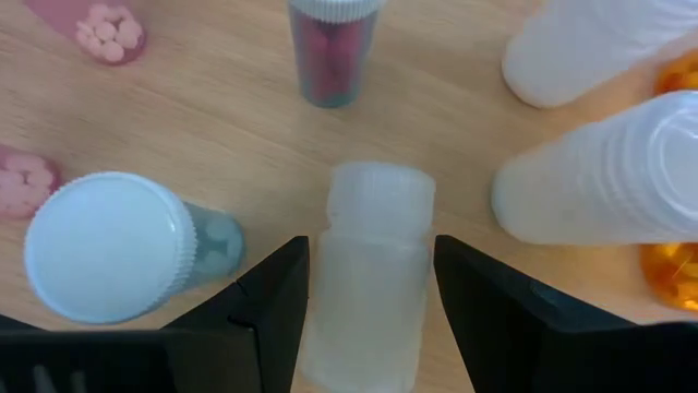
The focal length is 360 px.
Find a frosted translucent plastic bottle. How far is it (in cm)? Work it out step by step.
Pixel: (365, 274)
Opposite edges: (317, 271), (427, 288)
Span in the image = sqrt((427 - 317)^2 + (288 - 271)^2) = 111 px
True span ≈ 3.4 cm
Depth = focal length * true span / span in the image = 360 * 3.4 / 111 = 11.0 cm
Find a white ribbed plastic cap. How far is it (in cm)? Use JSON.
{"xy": [104, 246], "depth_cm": 6.2}
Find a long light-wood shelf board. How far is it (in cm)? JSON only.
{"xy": [219, 121], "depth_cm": 12.9}
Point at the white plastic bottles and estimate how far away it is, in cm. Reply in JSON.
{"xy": [600, 190], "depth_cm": 7.8}
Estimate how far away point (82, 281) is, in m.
0.061
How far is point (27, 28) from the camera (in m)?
0.128
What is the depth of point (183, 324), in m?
0.059
